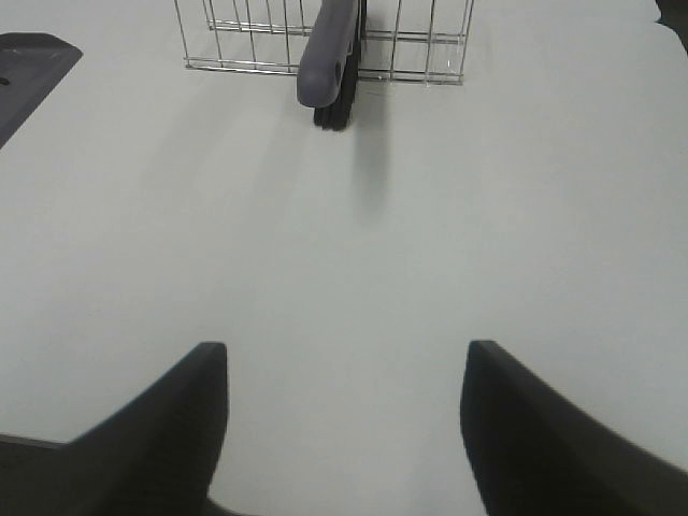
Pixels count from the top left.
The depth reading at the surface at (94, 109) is 53.3 cm.
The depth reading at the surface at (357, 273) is 40.9 cm.
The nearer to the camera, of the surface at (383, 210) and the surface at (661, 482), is the surface at (661, 482).
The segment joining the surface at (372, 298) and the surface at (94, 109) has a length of 34.6 cm.
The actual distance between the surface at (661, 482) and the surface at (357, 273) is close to 34.3 cm.
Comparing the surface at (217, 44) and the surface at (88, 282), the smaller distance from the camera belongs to the surface at (88, 282).
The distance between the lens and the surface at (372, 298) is 39.5 cm.
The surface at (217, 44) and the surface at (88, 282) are 29.9 cm apart.
